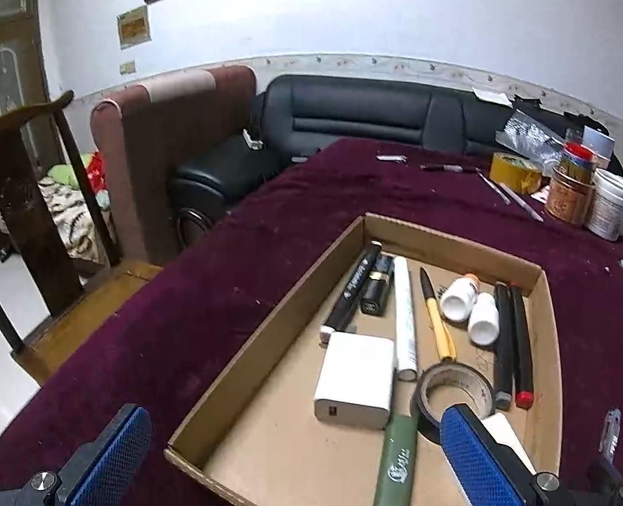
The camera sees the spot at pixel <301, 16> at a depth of 1.552 meters.
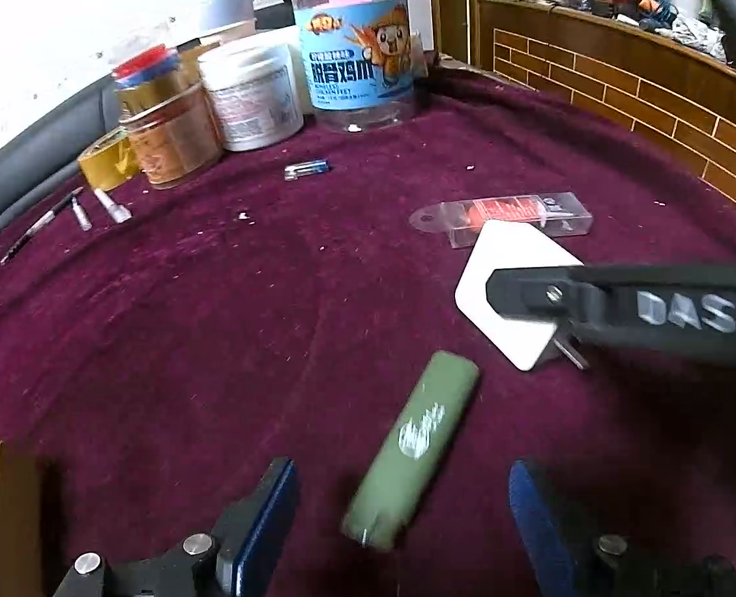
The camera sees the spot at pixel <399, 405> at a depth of 0.158 meters.
